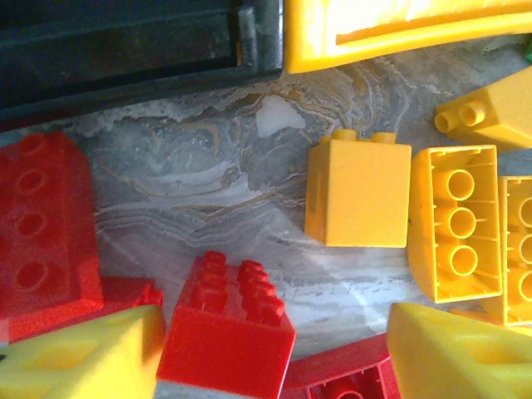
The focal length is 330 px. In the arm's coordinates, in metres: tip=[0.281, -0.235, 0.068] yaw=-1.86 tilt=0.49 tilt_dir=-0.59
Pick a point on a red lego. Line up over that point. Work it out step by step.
Red lego: at (231, 337)
Where the gripper would land: (274, 322)
Gap right in the picture ≈ -0.013 m
Gap up in the picture ≈ 0.001 m
Picture right, in the arm's axes = (cos(yaw), sin(yaw)) = (cos(-1.86), sin(-1.86)) = (-0.285, -0.958)
Picture up, in the arm's axes = (-sin(yaw), cos(yaw)) = (0.958, -0.285)
Move = gap right × picture right + gap up × picture up = -0.013 × (-0.285, -0.958) + 0.001 × (0.958, -0.285) = (0.005, 0.012) m
Target = tip + move = (0.281, -0.235) + (0.005, 0.012) = (0.286, -0.223) m
Distance to move = √(0.005² + 0.012²) = 0.013 m
Lined up already (within 0.02 m)? 0.013 < 0.02, so yes
